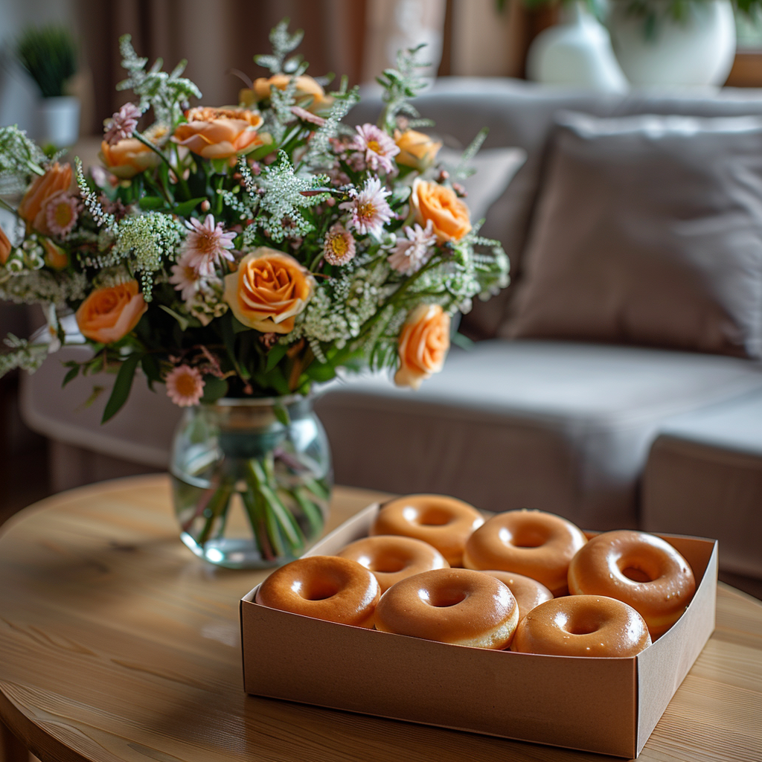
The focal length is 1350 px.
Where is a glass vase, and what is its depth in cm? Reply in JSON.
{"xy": [251, 481], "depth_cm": 124.8}
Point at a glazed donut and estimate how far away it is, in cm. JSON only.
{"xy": [450, 609], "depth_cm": 100.8}
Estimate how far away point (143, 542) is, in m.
1.337
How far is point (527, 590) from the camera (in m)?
1.068
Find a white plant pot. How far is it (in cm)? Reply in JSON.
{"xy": [59, 120], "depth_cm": 287.5}
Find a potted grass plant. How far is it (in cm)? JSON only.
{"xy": [53, 81], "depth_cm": 289.4}
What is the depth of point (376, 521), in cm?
119.8
